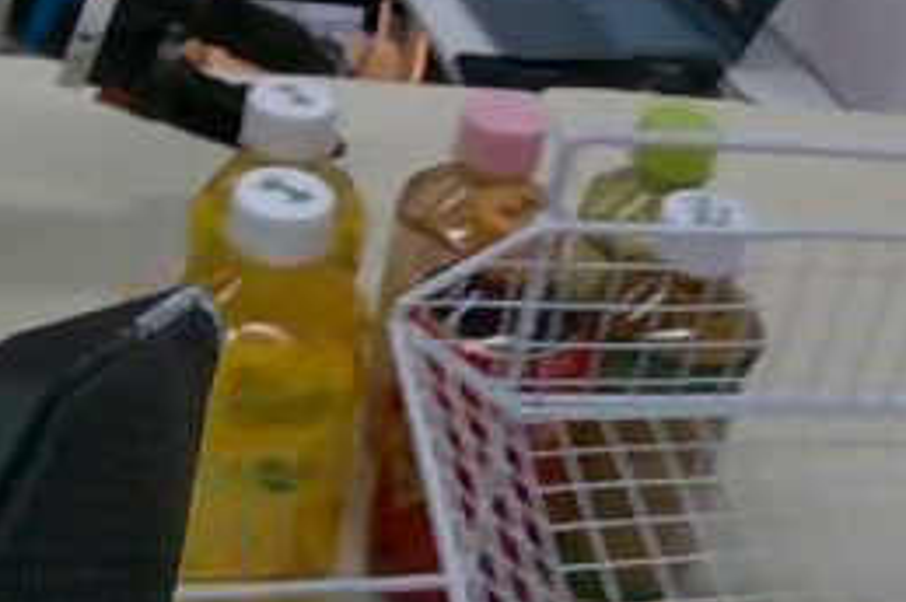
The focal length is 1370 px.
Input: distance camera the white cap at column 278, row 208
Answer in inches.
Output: 15.4
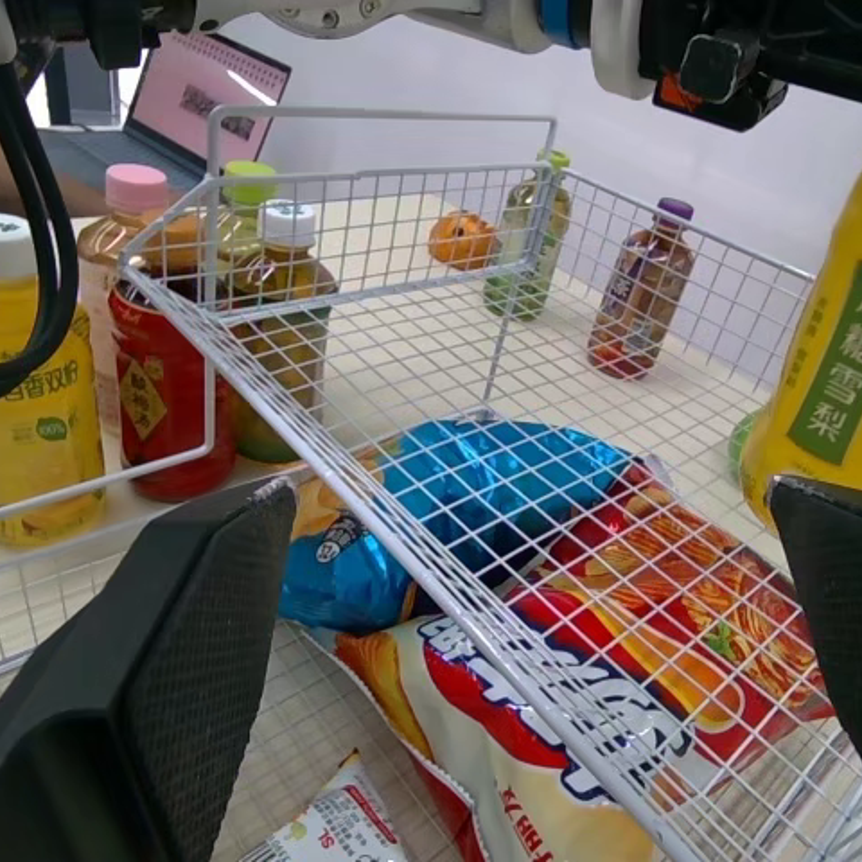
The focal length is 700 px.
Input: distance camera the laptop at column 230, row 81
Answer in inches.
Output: 40.4
